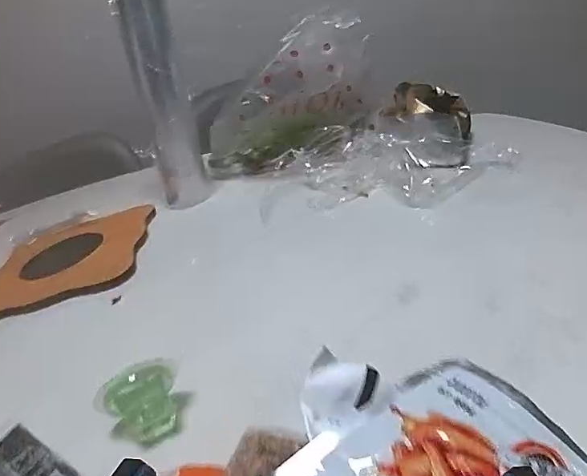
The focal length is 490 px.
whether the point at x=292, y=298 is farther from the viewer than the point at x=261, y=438 yes
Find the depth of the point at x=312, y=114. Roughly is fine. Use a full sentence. The range from the camera to the point at x=312, y=114 is 51 centimeters.
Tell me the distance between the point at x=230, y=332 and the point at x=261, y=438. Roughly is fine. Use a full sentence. A straight line from the point at x=230, y=332 to the point at x=261, y=438 would be 13 centimeters long.
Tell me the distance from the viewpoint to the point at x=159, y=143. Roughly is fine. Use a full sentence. The point at x=159, y=143 appears at a camera distance of 51 centimeters.
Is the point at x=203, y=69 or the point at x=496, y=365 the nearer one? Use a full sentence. Of the point at x=203, y=69 and the point at x=496, y=365, the one in front from the camera's view is the point at x=496, y=365.
